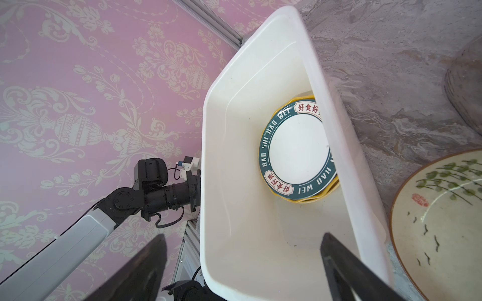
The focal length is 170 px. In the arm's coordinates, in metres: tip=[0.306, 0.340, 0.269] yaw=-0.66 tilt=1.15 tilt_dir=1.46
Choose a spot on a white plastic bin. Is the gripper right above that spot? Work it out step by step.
White plastic bin: pixel (261, 234)
Spot straight below the gripper: (373, 232)
Gap right in the image ≈ -0.164 m
Gap up in the image ≈ -0.004 m
Image right, in the arm's axes = (cos(yaw), sin(yaw)) = (cos(-0.66), sin(-0.66)) = (0.790, -0.613)
Image up, in the arm's axes = (-sin(yaw), cos(yaw)) = (0.613, 0.790)
Move = gap right * image right + gap up * image up = -0.164 * (0.790, -0.613) + (-0.004) * (0.613, 0.790) = (-0.132, 0.097) m
New position = tip + move = (0.306, 0.340) + (-0.132, 0.097) = (0.174, 0.437) m
Length of the move = sqrt((-0.132)^2 + 0.097^2) = 0.164 m
Lined up (within 0.02 m)? 0.164 >= 0.02, so no
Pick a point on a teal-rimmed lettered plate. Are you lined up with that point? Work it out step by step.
Teal-rimmed lettered plate: pixel (297, 164)
Spot straight below the gripper: (373, 232)
Gap right in the image ≈ -0.084 m
Gap up in the image ≈ 0.110 m
Image right, in the arm's axes = (cos(yaw), sin(yaw)) = (cos(-0.66), sin(-0.66)) = (0.790, -0.613)
Image up, in the arm's axes = (-sin(yaw), cos(yaw)) = (0.613, 0.790)
Move = gap right * image right + gap up * image up = -0.084 * (0.790, -0.613) + 0.110 * (0.613, 0.790) = (0.001, 0.138) m
New position = tip + move = (0.306, 0.340) + (0.001, 0.138) = (0.307, 0.478) m
Length of the move = sqrt(0.001^2 + 0.138^2) = 0.138 m
Lined up (within 0.02 m)? 0.138 >= 0.02, so no
